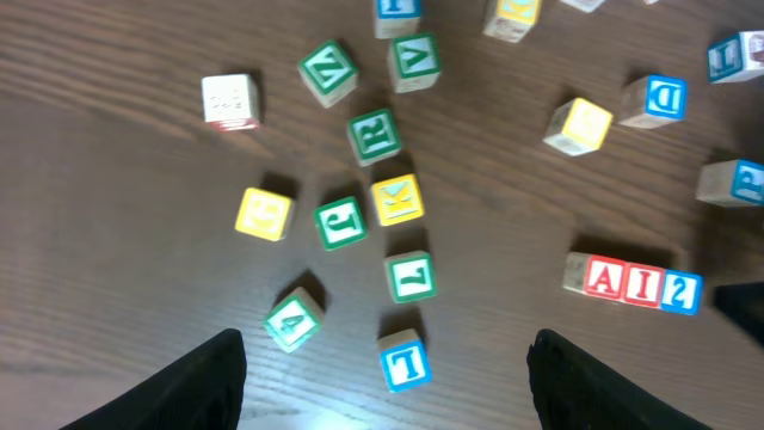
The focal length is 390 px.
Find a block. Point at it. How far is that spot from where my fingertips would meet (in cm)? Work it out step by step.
Where the fingertips would meet: pixel (380, 352), depth: about 9.5 cm
Block: pixel (327, 69), depth: about 26.6 cm
Ahead = object depth - fingertip depth = 26.6 - 9.5 = 17.1 cm
Right of the fingertips: about -3.8 cm
Down from the fingertips: about -13.4 cm
Distance = sqrt(ahead^2 + right^2 + down^2) = sqrt(17.1^2 + (-3.8)^2 + (-13.4)^2) = 22.1 cm
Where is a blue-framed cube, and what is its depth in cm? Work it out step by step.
Location: (683, 284)
Edges: (679, 313), (685, 272)
Size in the image = sqrt((685 - 679)^2 + (313 - 272)^2) = 41 px
Actual size: about 3.1 cm
Depth = focal length * actual size / size in the image = 390 * 3.1 / 41 = 29.5 cm
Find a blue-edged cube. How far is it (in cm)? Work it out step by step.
Location: (653, 108)
Edges: (652, 128), (657, 75)
Size in the image = sqrt((657 - 652)^2 + (128 - 75)^2) = 53 px
Actual size: about 3.9 cm
Depth = focal length * actual size / size in the image = 390 * 3.9 / 53 = 28.7 cm
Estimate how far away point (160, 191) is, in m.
0.285
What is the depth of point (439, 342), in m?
0.299
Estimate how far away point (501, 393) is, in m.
0.302
